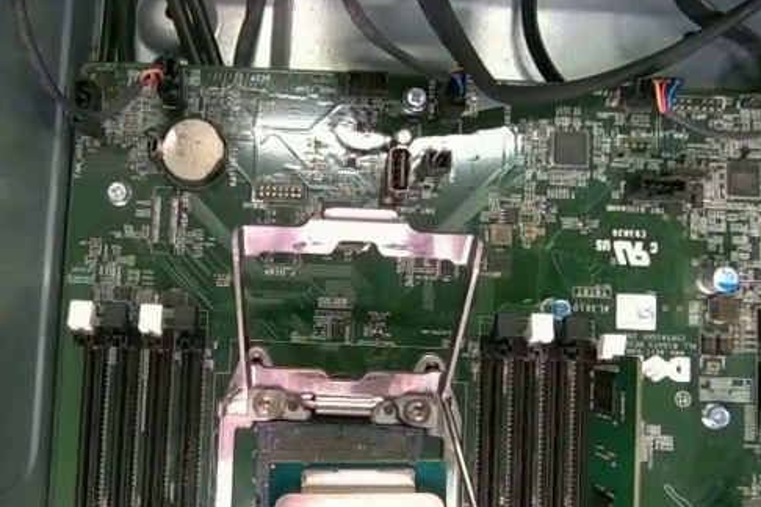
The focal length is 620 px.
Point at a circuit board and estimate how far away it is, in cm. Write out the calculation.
Pixel: (605, 215)
Opposite edges: (62, 343), (759, 345)
Size in pixels = √((759 − 62)² + (345 − 343)²) = 697 px
Real size ≈ 22.4 cm
Distance = focal length × real size / size in pixels = 620 × 22.4 / 697 = 19.9 cm
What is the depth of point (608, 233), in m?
0.202
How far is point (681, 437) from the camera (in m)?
0.198
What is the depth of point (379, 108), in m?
0.203
